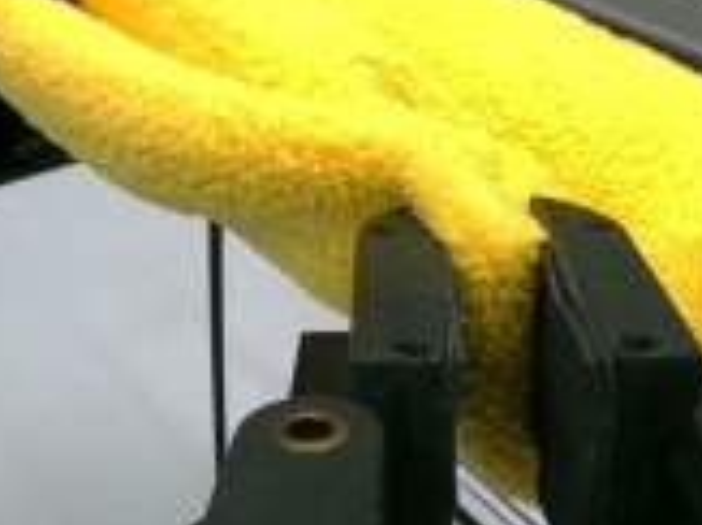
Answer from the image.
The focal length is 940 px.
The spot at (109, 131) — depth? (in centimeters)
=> 11.6 centimeters
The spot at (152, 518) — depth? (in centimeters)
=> 42.2 centimeters
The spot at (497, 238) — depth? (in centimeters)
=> 9.7 centimeters
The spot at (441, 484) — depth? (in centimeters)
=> 7.6 centimeters
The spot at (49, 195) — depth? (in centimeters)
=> 62.5 centimeters
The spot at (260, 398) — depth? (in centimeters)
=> 48.5 centimeters
